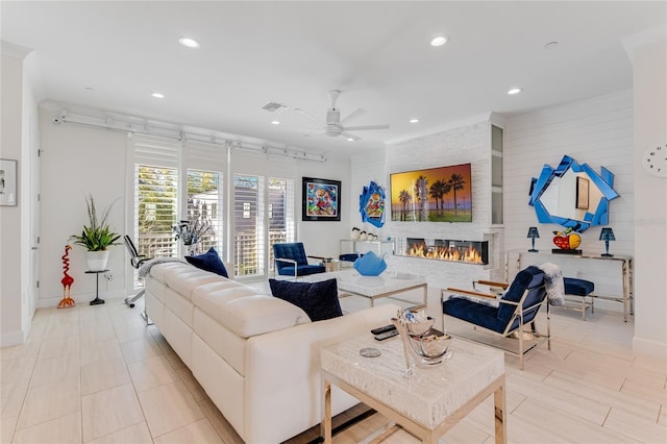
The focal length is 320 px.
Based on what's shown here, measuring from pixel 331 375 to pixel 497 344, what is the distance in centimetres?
241

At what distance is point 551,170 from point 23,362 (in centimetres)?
655

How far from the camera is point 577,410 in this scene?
6.85ft

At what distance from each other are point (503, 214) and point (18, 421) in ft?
19.7

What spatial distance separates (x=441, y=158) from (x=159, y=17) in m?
4.59

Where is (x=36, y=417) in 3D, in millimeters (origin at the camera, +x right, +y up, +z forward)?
(-1870, -1232, 1989)

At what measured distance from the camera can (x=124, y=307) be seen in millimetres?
4430

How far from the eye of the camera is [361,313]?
2.04 m

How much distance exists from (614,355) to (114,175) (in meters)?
6.64

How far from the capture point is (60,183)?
454cm

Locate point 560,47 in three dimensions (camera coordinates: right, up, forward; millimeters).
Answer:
(2171, 1672, 3021)

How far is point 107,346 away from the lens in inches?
122

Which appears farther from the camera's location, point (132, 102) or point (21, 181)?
point (132, 102)

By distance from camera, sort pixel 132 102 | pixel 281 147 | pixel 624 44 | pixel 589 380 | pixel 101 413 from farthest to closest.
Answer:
pixel 281 147, pixel 132 102, pixel 624 44, pixel 589 380, pixel 101 413

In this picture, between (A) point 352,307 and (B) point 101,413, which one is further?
(A) point 352,307

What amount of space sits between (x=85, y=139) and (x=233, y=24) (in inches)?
140

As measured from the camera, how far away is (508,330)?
2715mm

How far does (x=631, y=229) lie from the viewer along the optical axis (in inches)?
158

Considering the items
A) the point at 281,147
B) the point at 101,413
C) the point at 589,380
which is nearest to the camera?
the point at 101,413

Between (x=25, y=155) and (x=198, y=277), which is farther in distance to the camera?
(x=25, y=155)

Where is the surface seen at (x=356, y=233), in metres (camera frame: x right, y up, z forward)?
(0.56, -0.29, 7.52)

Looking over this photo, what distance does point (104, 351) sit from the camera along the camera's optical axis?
2982 millimetres

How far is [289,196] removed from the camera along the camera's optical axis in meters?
6.98
